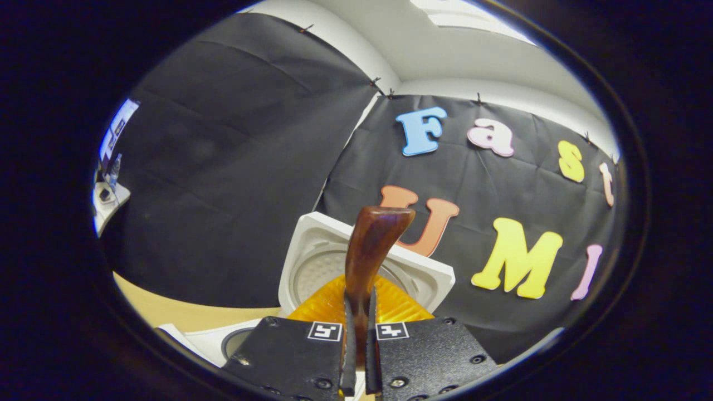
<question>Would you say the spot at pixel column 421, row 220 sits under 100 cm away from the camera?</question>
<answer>Yes</answer>
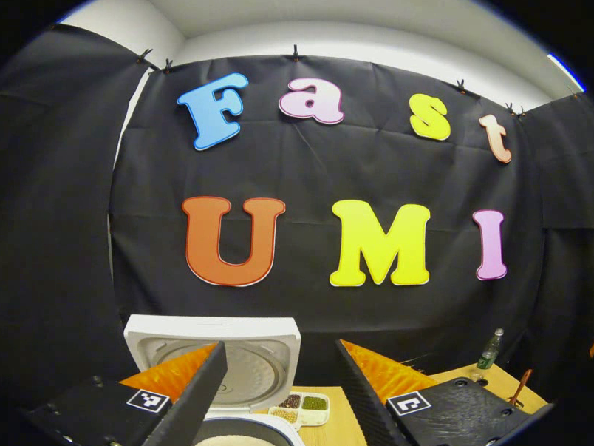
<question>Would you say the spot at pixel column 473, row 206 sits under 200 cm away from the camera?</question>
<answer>Yes</answer>
